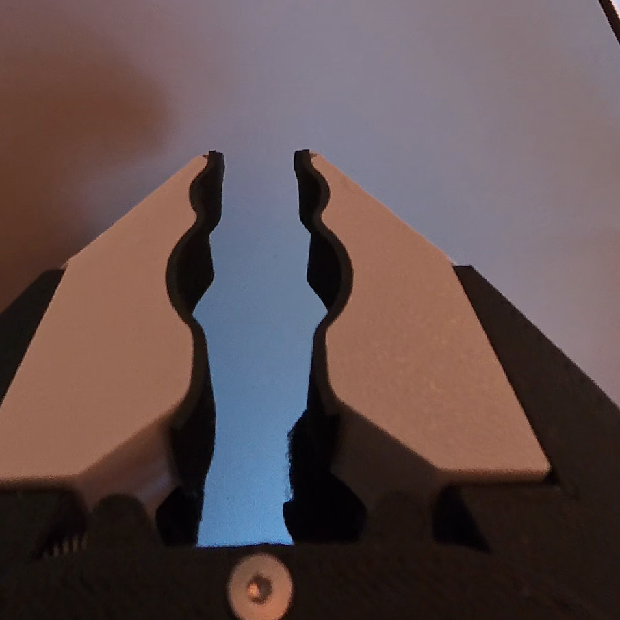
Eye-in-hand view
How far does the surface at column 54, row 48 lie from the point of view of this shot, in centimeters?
13.1 centimeters.
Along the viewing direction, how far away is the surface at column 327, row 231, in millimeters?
103 millimeters.
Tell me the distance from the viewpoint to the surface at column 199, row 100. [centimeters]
15.7 centimeters.
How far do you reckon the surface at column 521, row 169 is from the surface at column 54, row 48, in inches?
8.1 inches.
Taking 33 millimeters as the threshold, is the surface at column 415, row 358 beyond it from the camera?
Yes.
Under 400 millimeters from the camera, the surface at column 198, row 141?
Yes.
